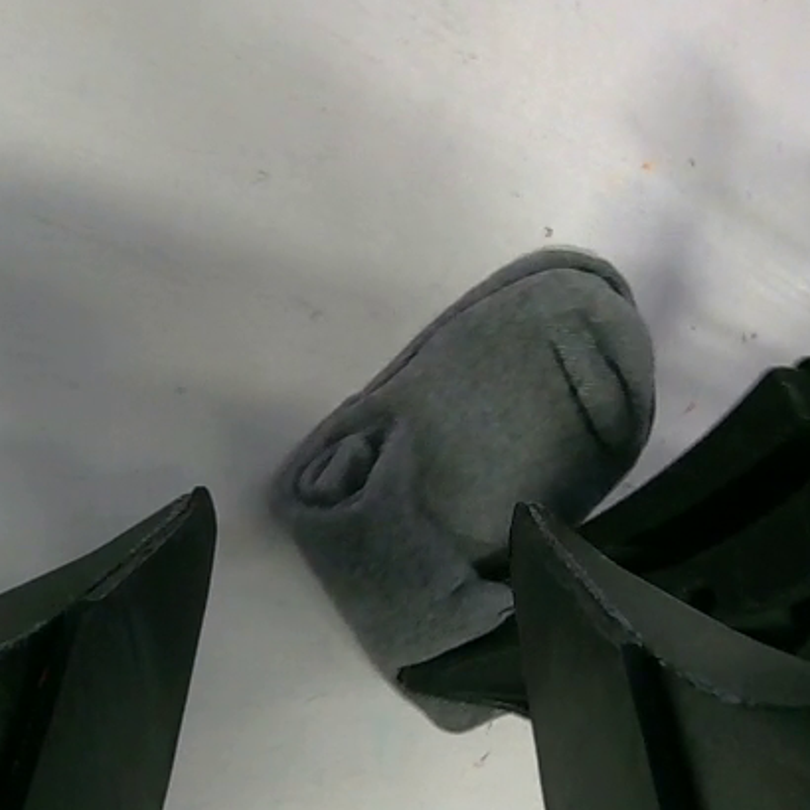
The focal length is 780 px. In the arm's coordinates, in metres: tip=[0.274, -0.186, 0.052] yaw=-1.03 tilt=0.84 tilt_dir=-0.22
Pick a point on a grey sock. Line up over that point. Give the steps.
Grey sock: at (520, 398)
Going straight down, the gripper lands at: (256, 453)
Error right in the image ≈ 0.076 m
Error up in the image ≈ 0.003 m
Image right, in the arm's axes = (cos(yaw), sin(yaw)) = (cos(-1.03), sin(-1.03)) = (0.515, -0.857)
Image up, in the arm's axes = (-sin(yaw), cos(yaw)) = (0.857, 0.515)
Move = error right · image right + error up · image up = 0.076 · (0.515, -0.857) + 0.003 · (0.857, 0.515) = (0.042, -0.064) m
New position = tip + move = (0.274, -0.186) + (0.042, -0.064) = (0.316, -0.250) m
Distance to move = √(0.042² + (-0.064)²) = 0.077 m
Already lined up (within 0.02 m)? 0.077 ≥ 0.02, so no
